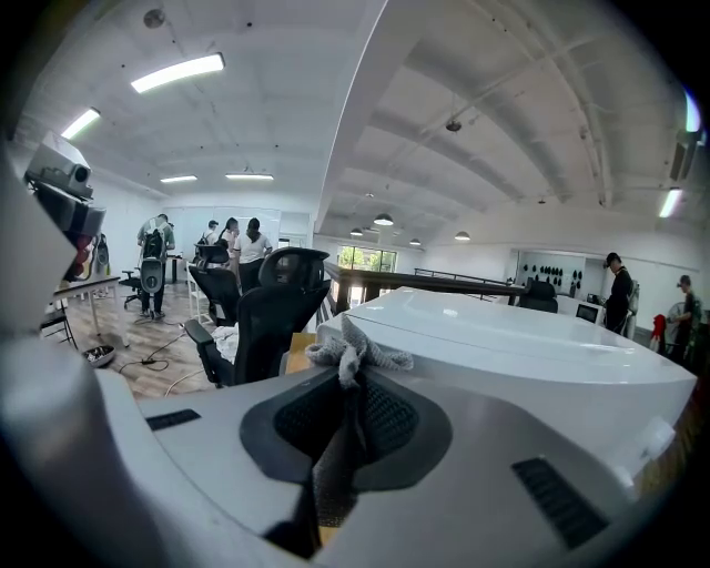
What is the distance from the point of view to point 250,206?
4358mm

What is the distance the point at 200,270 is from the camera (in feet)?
3.609

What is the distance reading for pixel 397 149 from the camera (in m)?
3.134

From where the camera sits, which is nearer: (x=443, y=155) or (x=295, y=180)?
(x=443, y=155)

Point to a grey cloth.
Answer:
(351, 351)

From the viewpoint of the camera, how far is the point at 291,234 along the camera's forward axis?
507.1cm

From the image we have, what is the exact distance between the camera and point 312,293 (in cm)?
76.5

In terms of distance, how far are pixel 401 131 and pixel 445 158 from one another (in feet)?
4.235

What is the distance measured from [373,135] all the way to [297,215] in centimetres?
316.0

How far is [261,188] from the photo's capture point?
168.01 inches

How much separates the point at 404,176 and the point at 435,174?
0.862 meters

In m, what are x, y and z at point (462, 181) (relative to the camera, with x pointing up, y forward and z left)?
(2.840, 3.816, -3.009)

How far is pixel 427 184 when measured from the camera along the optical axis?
4386mm

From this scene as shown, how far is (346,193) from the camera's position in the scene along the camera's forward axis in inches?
204.66

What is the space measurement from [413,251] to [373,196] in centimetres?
274.7

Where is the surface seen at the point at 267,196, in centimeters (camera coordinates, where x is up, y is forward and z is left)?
(258.1, 441.1, 258.1)

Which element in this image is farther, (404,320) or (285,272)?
(285,272)
